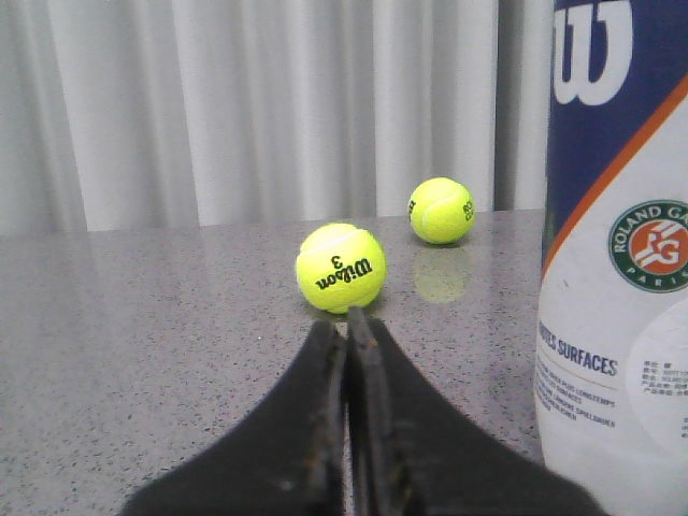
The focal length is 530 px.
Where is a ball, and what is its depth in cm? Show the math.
Location: (340, 268)
Edges: (299, 254), (383, 282)
Size in the image = √((383 − 299)² + (282 − 254)²) = 89 px
Actual size ≈ 6.5 cm
Distance from the camera = focal length × actual size / size in the image = 530 × 6.5 / 89 = 38.7 cm
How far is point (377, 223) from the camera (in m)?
0.65
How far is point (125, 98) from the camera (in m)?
0.64
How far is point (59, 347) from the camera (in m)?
0.37
